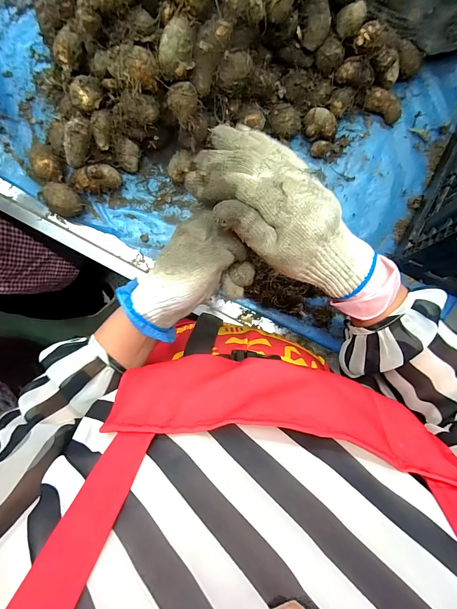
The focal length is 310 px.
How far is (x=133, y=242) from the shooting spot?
49.5 cm

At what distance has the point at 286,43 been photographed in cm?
42.8

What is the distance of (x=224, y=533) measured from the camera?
0.155 m

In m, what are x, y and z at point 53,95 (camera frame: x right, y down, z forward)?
(-0.276, -0.329, 0.482)

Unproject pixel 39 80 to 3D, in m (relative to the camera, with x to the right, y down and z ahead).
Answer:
(-0.300, -0.356, 0.486)

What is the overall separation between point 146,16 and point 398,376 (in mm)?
471

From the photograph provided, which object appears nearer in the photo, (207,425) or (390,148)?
(207,425)

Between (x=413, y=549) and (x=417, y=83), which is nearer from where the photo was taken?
(x=413, y=549)

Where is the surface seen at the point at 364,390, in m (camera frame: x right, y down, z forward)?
(0.113, 0.071, 0.253)

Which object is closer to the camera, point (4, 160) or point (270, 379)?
point (270, 379)

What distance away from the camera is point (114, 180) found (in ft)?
1.545

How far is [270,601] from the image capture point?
5.24 inches

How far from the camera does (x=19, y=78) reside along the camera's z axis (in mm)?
488

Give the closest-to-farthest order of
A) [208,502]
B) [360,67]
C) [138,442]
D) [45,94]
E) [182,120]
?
[208,502]
[138,442]
[182,120]
[360,67]
[45,94]

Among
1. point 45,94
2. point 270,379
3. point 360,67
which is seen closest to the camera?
point 270,379

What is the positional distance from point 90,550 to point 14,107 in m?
0.612

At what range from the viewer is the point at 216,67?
0.392m

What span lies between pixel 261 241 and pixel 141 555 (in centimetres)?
21.1

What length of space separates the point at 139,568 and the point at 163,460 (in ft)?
0.168

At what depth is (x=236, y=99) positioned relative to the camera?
0.435 meters

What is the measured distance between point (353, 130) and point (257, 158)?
14.07 inches

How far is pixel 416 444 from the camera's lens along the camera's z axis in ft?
0.676
